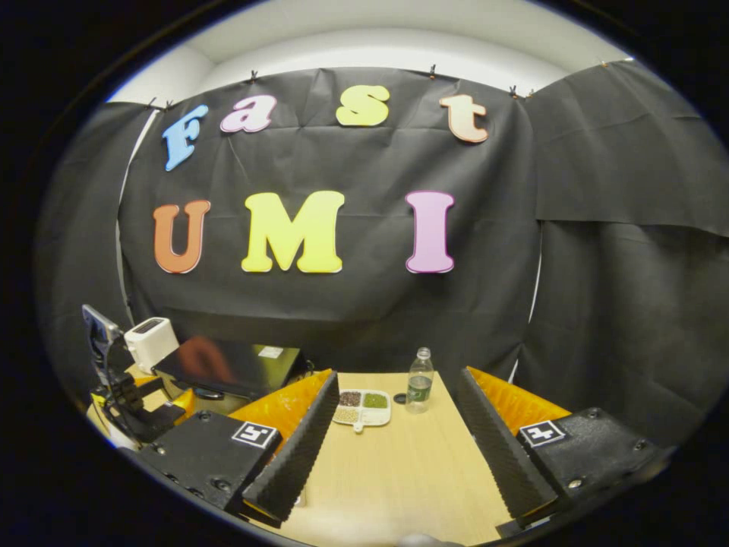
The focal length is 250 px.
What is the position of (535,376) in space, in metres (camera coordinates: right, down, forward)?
(0.594, 0.418, 0.632)

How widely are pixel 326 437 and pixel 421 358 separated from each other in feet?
1.034

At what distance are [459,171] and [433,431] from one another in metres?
0.856

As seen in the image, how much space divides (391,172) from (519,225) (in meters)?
0.475

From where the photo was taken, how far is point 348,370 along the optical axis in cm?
77.2

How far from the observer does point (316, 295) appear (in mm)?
746

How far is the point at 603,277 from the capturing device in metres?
0.420

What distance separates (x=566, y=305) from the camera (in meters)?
0.553

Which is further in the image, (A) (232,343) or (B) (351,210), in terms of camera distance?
(B) (351,210)

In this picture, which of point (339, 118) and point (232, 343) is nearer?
point (232, 343)

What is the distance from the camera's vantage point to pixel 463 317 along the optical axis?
744mm

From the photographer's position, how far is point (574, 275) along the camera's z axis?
1.741 ft

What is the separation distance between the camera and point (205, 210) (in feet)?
2.270

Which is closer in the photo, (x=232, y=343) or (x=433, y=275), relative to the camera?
(x=232, y=343)

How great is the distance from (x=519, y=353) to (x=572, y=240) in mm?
517

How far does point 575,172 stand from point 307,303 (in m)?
0.990

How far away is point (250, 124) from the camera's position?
2.217 ft

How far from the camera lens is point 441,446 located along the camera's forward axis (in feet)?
1.290

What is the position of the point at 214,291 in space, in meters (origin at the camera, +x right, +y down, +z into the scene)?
(-0.520, 0.065, 0.724)

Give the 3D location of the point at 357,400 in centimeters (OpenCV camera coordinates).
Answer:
(-2.9, 38.2, 56.9)

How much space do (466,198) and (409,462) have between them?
32.54 inches
